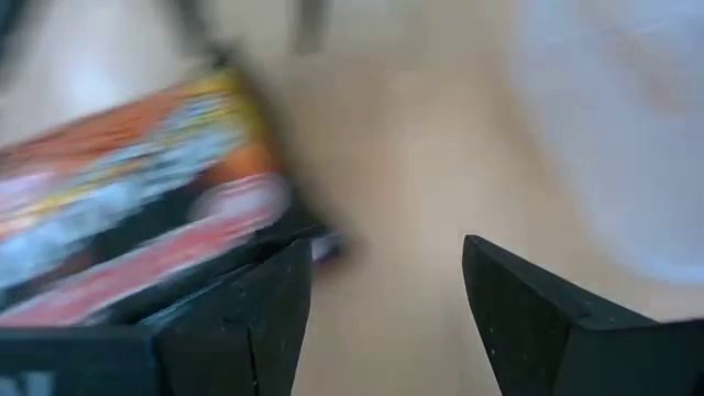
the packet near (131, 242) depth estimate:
119 millimetres
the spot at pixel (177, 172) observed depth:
132 millimetres
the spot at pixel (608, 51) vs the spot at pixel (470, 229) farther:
The spot at pixel (608, 51)
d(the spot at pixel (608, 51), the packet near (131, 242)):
223 millimetres
